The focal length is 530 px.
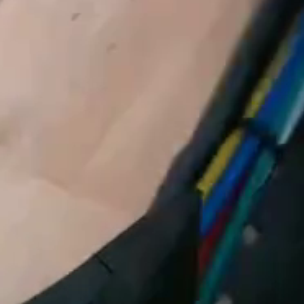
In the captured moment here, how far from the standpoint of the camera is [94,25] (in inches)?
8.28

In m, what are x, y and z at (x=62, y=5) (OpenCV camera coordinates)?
(-0.035, -0.059, 0.217)

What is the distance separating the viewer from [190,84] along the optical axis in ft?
0.635

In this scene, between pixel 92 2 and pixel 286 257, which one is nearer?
pixel 286 257

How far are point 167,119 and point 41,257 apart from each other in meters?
0.061

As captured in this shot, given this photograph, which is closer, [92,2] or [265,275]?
[265,275]

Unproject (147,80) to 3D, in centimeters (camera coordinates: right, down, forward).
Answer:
(-0.1, -2.6, 19.6)

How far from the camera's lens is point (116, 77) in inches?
7.80

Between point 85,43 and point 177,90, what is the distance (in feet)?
0.137

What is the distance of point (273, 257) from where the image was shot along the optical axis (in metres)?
0.160

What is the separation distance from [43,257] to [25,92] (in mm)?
62

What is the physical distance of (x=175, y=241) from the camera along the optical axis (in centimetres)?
8.3

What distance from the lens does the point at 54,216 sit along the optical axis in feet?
0.576

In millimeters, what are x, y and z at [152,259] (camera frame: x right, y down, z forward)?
(0, 15, 76)

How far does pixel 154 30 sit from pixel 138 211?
0.075m

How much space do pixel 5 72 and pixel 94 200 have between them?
62 millimetres

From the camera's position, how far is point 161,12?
21.1cm

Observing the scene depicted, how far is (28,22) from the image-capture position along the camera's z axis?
0.213 meters

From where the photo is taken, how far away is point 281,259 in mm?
160

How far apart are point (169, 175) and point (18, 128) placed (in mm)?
55
